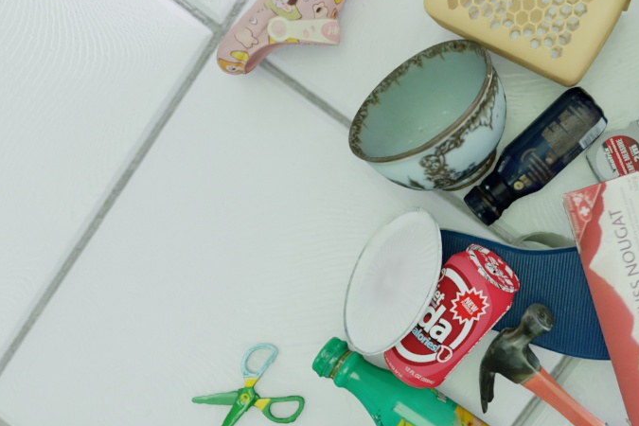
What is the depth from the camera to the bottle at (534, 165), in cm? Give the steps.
Edges: (474, 215), (594, 101)
Physical size across the view ~ 16.5 cm
Size in the image = sqrt((594 - 474)**2 + (215 - 101)**2) = 166 px
Focal length ~ 870 px
Distance = focal length * physical size / size in the image = 870 * 16.5 / 166 = 86.5 cm
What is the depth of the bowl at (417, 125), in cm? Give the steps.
Edges: (350, 126), (505, 125)
Physical size across the view ~ 15.1 cm
Size in the image = sqrt((505 - 350)**2 + (126 - 125)**2) = 155 px
Distance = focal length * physical size / size in the image = 870 * 15.1 / 155 = 84.8 cm
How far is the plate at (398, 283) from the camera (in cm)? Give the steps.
Edges: (426, 211), (356, 351)
Physical size across the view ~ 15.5 cm
Size in the image = sqrt((426 - 356)**2 + (351 - 211)**2) = 157 px
Distance = focal length * physical size / size in the image = 870 * 15.5 / 157 = 85.9 cm
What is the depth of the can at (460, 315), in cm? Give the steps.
Edges: (500, 257), (396, 377)
Physical size across the view ~ 15.5 cm
Size in the image = sqrt((500 - 396)**2 + (377 - 257)**2) = 159 px
Distance = focal length * physical size / size in the image = 870 * 15.5 / 159 = 84.8 cm
